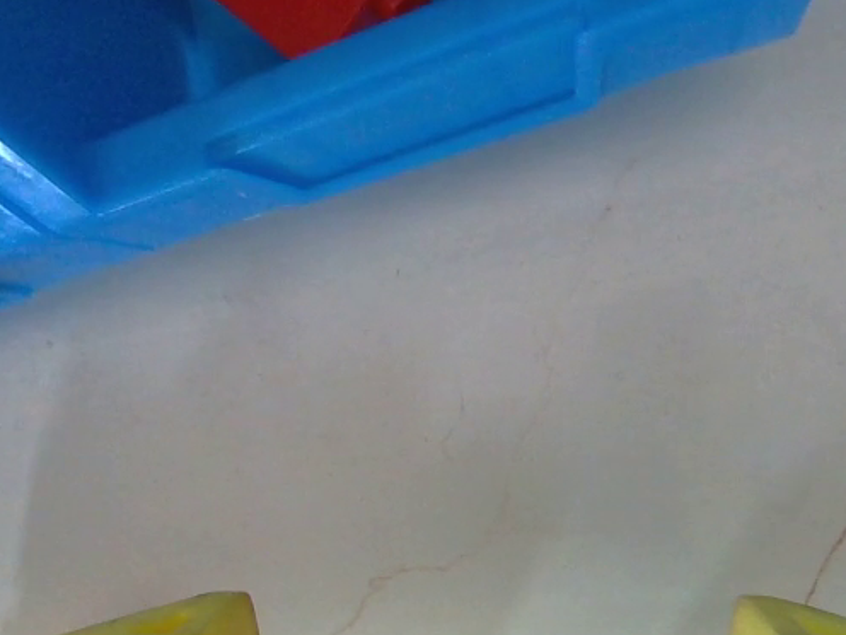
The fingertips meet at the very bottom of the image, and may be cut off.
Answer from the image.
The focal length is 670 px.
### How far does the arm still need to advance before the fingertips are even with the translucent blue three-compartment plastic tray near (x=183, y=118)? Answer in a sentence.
Depth-wise, along the approach, the translucent blue three-compartment plastic tray lies in front of the fingers by 6.7 centimetres.

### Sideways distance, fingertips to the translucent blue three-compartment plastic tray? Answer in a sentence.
For the fingers to line up with the translucent blue three-compartment plastic tray, the hand should shift 6.0 centimetres left.

